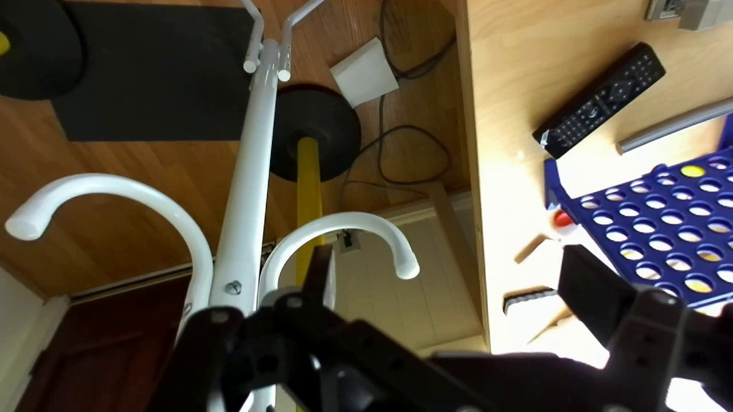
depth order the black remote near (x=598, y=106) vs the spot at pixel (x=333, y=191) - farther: the spot at pixel (x=333, y=191)
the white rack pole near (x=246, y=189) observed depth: 44cm
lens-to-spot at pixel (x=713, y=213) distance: 54cm
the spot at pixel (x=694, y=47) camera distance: 54cm
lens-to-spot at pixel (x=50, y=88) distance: 121cm
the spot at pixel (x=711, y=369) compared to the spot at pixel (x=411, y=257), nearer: the spot at pixel (x=711, y=369)
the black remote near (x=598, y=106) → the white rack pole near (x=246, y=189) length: 45cm
